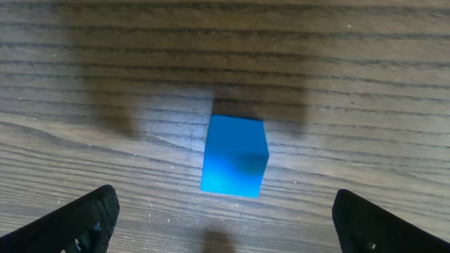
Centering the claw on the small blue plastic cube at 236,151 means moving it 0 cm right and 2 cm up.
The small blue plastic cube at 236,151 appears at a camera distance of 9 cm.
